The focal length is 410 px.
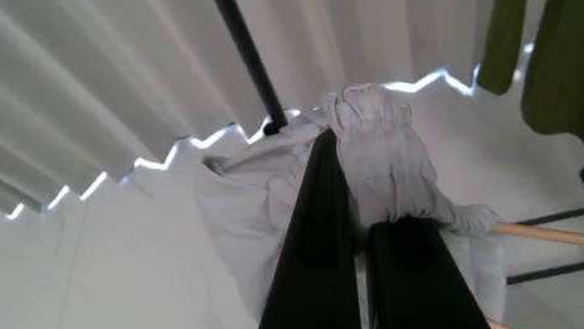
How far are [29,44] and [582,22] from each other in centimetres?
132.4

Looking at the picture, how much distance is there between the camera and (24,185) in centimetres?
160.9

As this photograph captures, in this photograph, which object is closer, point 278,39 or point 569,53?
point 569,53

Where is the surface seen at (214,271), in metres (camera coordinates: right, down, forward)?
(-0.249, 0.347, 1.346)

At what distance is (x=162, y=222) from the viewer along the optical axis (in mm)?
1516

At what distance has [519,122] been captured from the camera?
1.312m

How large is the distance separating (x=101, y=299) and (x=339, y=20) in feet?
3.974

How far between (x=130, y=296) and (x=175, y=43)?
84.1cm

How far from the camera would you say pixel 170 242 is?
1460 mm

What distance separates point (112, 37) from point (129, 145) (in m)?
0.489

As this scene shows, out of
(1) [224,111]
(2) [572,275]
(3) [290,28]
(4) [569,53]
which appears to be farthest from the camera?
(1) [224,111]

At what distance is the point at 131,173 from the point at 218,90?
55.2cm

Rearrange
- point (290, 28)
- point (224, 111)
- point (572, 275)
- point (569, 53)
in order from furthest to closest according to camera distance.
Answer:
point (224, 111) > point (290, 28) > point (572, 275) > point (569, 53)

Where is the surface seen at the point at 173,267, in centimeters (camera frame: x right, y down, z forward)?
(-39.7, 34.7, 139.9)

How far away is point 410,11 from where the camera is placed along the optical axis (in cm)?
124.5

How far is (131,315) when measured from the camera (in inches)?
52.88

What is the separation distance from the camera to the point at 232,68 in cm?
140.3

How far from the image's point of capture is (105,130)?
1.516 meters

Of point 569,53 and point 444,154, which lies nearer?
point 569,53

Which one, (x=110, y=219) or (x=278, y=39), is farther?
(x=110, y=219)

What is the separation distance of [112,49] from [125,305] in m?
0.823

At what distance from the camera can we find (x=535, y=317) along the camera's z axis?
1006mm

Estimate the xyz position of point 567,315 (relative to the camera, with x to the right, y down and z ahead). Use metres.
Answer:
(0.690, 0.379, 0.987)
